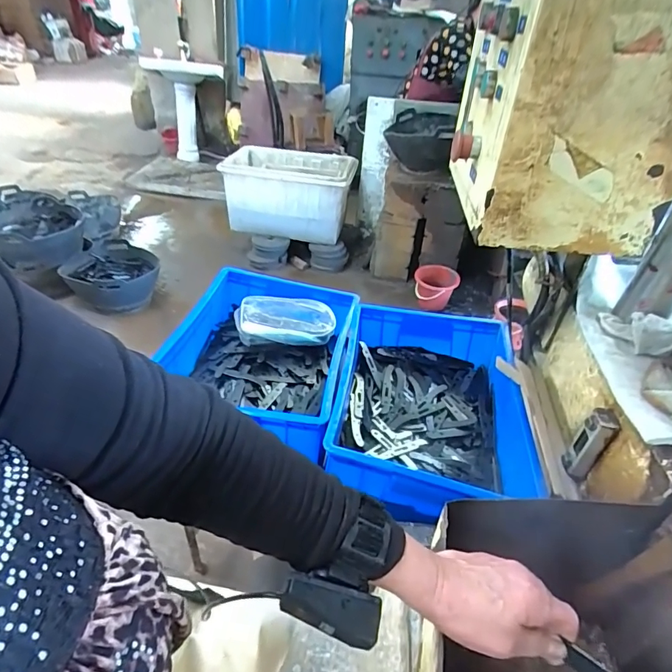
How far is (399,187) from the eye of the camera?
6.979 ft

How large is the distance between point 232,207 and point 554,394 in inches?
72.89

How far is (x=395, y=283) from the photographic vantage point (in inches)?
89.66

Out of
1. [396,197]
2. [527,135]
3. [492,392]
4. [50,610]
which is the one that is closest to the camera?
[50,610]

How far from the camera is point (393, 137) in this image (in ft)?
7.282

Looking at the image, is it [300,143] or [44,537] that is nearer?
[44,537]

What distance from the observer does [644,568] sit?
431 mm

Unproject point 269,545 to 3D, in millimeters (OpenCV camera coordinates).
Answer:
(-50, 156, 328)

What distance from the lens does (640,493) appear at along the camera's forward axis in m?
0.495

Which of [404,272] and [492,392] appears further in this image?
[404,272]

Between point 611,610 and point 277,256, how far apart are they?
2.127m

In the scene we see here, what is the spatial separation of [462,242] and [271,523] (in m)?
1.958

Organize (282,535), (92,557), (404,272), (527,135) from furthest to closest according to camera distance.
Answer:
1. (404,272)
2. (527,135)
3. (282,535)
4. (92,557)

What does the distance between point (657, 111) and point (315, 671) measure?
70.2cm

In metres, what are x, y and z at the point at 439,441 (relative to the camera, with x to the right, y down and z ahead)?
(0.177, 0.179, 0.751)

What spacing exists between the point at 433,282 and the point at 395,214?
0.394 m

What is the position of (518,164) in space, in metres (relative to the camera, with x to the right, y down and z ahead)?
(0.195, -0.183, 0.469)

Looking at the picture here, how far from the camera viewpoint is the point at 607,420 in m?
0.553

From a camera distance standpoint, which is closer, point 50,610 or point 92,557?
point 50,610

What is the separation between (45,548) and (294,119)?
2802mm

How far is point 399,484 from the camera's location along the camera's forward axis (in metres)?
0.583

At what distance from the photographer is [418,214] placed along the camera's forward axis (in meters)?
2.112

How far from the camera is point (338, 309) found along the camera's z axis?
37.59 inches
